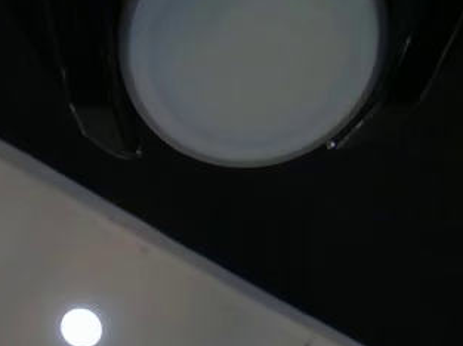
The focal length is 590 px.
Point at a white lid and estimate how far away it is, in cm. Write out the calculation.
Pixel: (253, 30)
Edge pixels: (126, 42), (379, 42)
Apparent size = 379 − 126 = 253 px
Actual size ≈ 3.3 cm
Depth = focal length × actual size ÷ apparent size = 590 × 3.3 ÷ 253 = 7.7 cm
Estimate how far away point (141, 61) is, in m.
0.078
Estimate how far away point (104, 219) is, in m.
0.731
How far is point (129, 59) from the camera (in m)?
0.078
